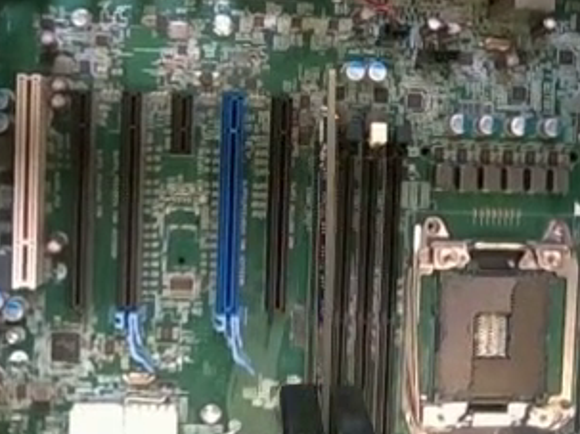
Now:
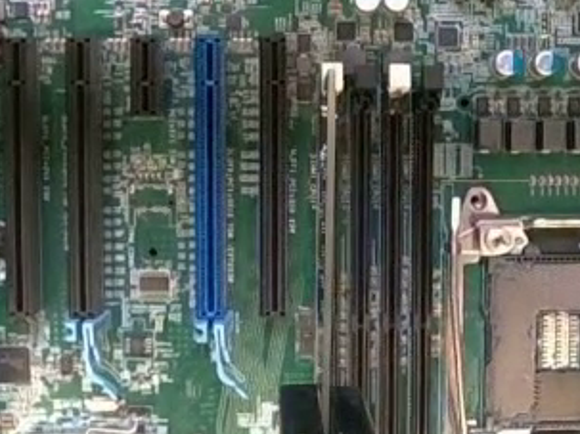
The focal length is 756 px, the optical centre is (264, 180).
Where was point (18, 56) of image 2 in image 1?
[84, 104]
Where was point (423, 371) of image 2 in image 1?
[388, 357]
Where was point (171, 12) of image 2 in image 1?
[202, 73]
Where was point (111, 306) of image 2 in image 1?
[147, 302]
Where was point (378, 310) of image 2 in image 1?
[354, 309]
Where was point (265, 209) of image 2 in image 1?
[271, 228]
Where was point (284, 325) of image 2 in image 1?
[282, 319]
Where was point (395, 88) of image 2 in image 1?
[375, 141]
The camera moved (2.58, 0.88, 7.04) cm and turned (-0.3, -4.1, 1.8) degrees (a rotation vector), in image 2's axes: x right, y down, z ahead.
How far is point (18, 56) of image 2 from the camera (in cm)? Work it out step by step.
Same point in image 1: (84, 104)
Lens distortion: small
With the camera's turn undone = (84, 104) rotated by (0.3, 4.1, -1.8) degrees = (138, 106)
Disparity in x = 138 − 18 = 120 px
Pixels from centre = 138 − 264 = -126 px
Depth = (focal length × move right − pixels from centre × move ahead) / disparity = (756 × 2.58 − (-126) × 7.04) / 120 = (1950.48 − (-887.04)) / 120 = 2837.52 / 120 = 23.6 cm
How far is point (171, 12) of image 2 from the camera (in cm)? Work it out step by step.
Same point in image 1: (202, 73)
Lens distortion: small
With the camera's turn undone = (202, 73) rotated by (0.3, 4.1, -1.8) degrees = (253, 70)
Disparity in x = 253 − 171 = 82 px
Pixels from centre = 253 − 264 = -11 px
Depth = (focal length × move right − pixels from centre × move ahead) / disparity = (756 × 2.58 − (-11) × 7.04) / 82 = (1950.48 − (-77.44)) / 82 = 2027.92 / 82 = 24.7 cm
